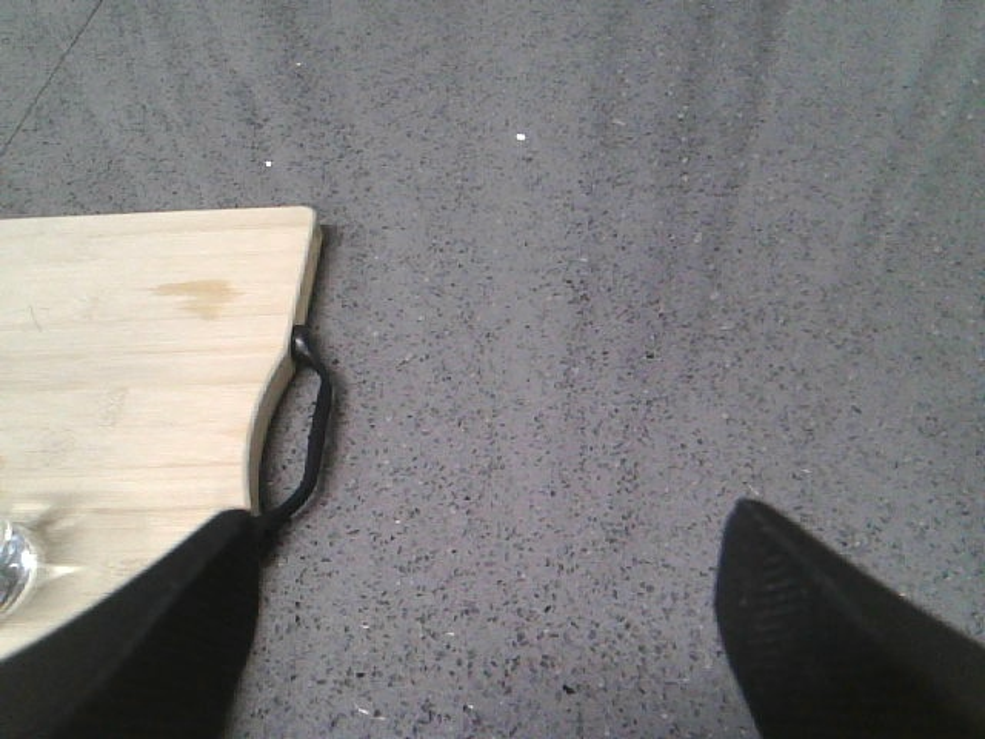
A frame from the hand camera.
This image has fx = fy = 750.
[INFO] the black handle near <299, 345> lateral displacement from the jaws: left: 8.9 centimeters
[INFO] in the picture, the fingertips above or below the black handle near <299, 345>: below
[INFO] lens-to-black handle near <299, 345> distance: 34.7 centimeters
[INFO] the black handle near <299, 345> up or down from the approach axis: down
